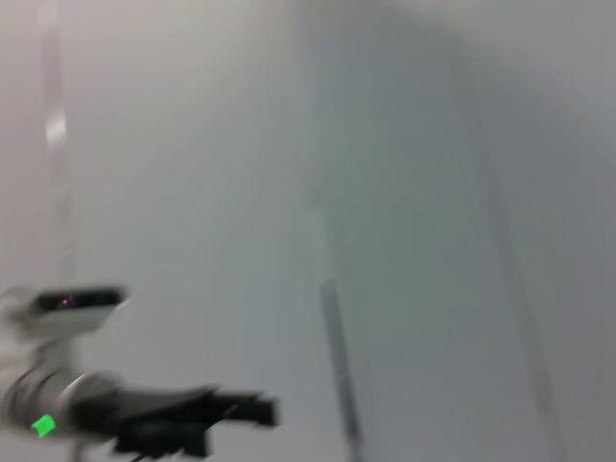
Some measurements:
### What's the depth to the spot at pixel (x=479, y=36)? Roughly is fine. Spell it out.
seventy centimetres

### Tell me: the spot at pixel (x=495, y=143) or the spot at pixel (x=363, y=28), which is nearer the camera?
the spot at pixel (x=495, y=143)

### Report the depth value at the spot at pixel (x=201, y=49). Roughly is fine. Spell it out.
ninety-one centimetres

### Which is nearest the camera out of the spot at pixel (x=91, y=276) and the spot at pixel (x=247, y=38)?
the spot at pixel (x=91, y=276)

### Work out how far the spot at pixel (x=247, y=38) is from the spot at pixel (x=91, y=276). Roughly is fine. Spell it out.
forty-four centimetres

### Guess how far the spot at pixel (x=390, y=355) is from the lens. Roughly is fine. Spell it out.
eighty-three centimetres

